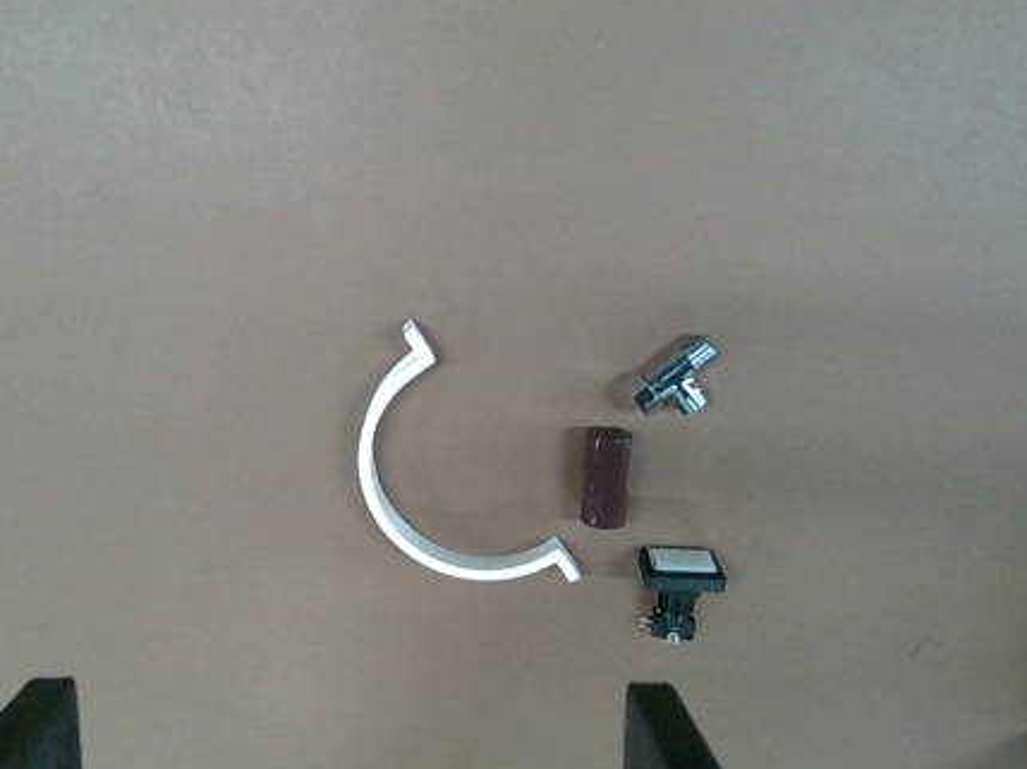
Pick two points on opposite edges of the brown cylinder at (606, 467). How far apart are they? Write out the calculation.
Physical size ≈ 6.5 cm
Opposite edges: (604, 528), (608, 427)
Size in the image = √((608 - 604)² + (528 - 427)²) = 101 px
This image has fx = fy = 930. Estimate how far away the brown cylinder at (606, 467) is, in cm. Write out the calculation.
Depth = focal length · physical size / size in the image = 930 · 6.5 / 101 = 59.9 cm
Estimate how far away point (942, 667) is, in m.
0.633
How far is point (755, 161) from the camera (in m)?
0.563
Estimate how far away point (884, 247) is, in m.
0.570
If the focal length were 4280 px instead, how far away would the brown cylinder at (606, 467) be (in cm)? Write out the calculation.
Depth = focal length · physical size / size in the image = 4280 · 6.5 / 101 = 275.4 cm
